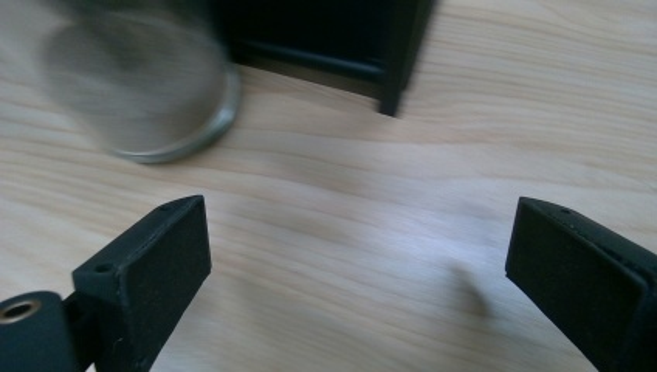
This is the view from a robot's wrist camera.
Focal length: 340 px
the jar near (140, 86) range from camera = 151 millimetres.
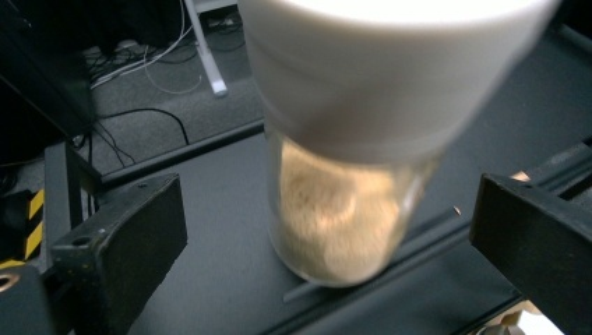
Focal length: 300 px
pixel (85, 85) range from camera = 1650 millimetres.
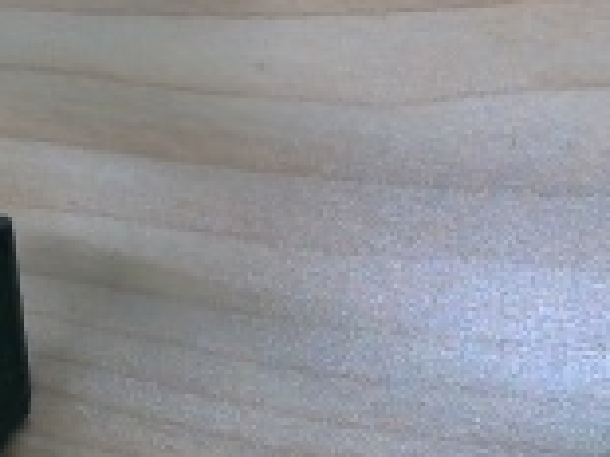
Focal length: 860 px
pixel (576, 293) range from camera = 151 millimetres.
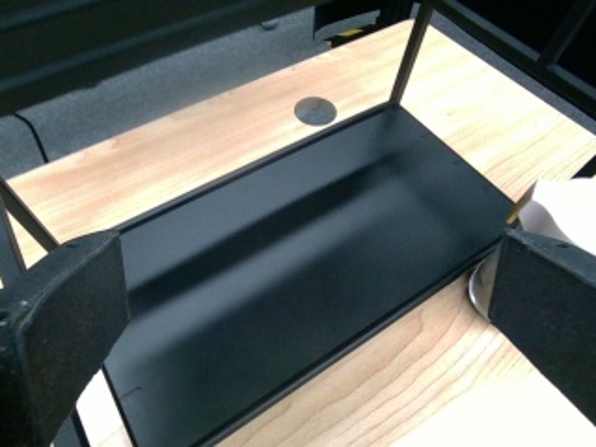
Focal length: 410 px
the wooden table near (179, 155) range from camera = 395 millimetres.
